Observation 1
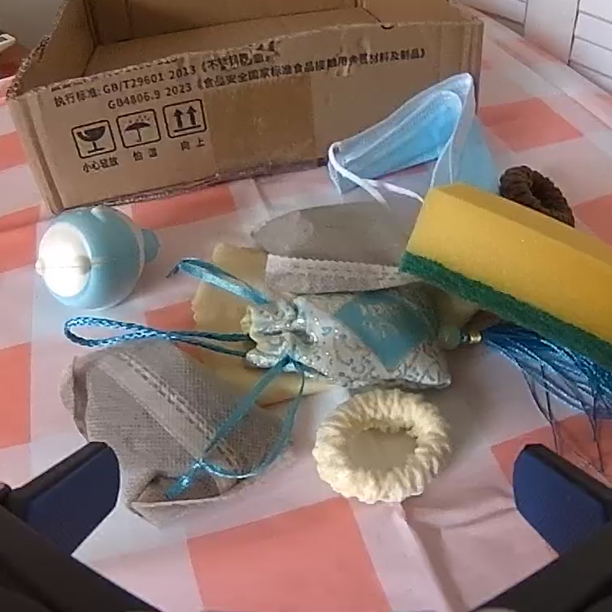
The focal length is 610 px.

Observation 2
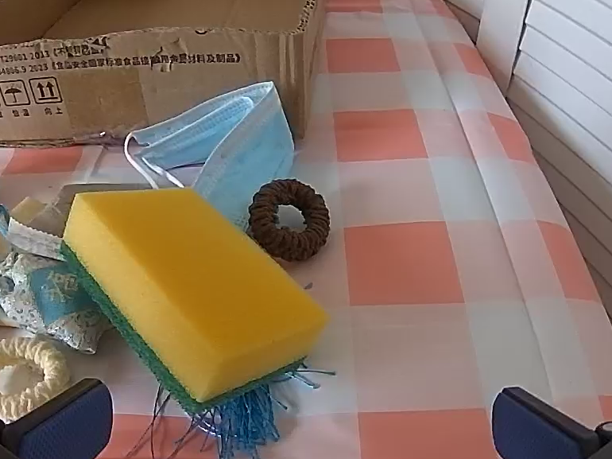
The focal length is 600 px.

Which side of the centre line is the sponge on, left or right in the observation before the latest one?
right
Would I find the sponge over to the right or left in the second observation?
left
